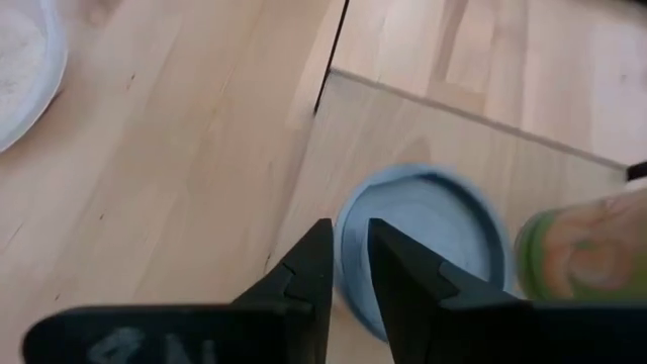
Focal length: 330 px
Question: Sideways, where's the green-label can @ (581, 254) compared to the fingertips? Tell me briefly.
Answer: Probably 101 mm right.

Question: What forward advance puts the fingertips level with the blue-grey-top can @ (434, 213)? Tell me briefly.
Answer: Estimated 11 mm.

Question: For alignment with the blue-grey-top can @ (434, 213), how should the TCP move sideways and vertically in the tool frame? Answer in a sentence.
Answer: That's 30 mm right and 4 mm up.

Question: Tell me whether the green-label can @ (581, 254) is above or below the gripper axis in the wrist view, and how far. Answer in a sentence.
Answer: Move 22 mm down.

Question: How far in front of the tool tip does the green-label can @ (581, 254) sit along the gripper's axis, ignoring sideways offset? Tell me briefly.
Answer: Still 25 mm.

